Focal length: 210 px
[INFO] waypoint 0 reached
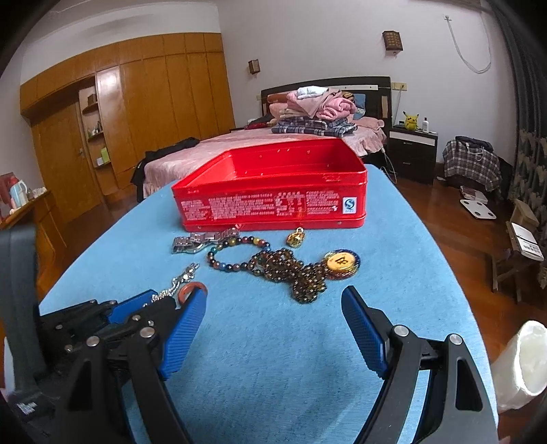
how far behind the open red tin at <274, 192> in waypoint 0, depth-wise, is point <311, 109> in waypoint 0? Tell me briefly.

I'd say 973 mm.

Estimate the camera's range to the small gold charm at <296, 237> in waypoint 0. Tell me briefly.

I'd estimate 216 mm.

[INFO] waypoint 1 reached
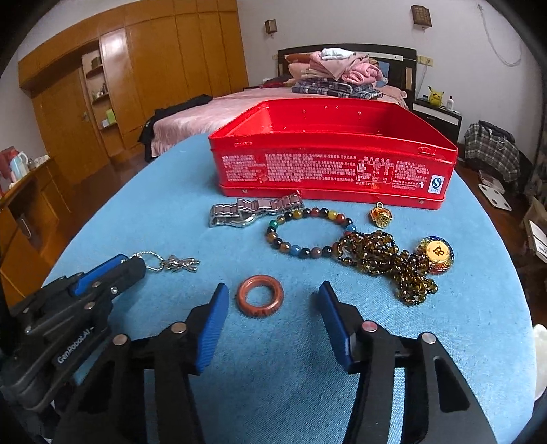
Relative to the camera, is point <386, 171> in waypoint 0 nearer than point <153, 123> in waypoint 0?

yes

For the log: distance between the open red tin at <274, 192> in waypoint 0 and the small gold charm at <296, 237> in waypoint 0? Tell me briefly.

~55 mm

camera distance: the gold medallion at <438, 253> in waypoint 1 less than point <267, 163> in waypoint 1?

yes

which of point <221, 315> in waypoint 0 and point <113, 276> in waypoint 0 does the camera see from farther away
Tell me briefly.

That's point <113, 276> in waypoint 0.

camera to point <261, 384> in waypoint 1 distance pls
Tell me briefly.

Roughly 89 mm from the viewpoint.

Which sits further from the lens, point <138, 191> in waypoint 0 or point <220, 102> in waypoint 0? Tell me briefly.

Point <220, 102> in waypoint 0 is deeper.

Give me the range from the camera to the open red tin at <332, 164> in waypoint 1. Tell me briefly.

Roughly 168 mm from the viewpoint.

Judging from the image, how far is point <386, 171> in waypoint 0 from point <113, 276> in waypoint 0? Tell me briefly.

I get 2059 mm.

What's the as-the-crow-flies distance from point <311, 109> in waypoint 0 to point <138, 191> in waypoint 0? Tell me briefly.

The distance is about 1675 mm.

